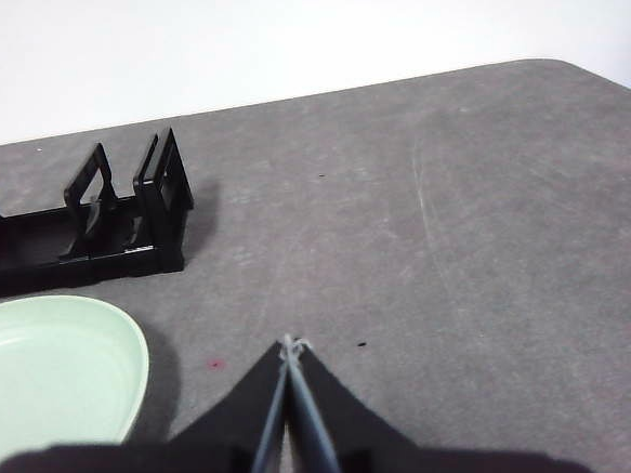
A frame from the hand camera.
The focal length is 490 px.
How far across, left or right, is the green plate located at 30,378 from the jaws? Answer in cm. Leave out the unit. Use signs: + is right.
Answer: -16.4
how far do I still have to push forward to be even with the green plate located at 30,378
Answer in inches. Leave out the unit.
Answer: 6.0
